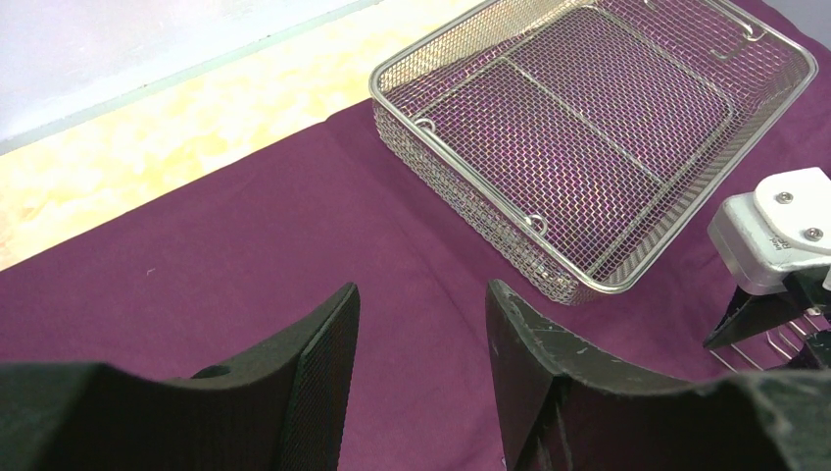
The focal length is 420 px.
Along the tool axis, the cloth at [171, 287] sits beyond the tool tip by 9.3 centimeters.
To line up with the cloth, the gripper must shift left.
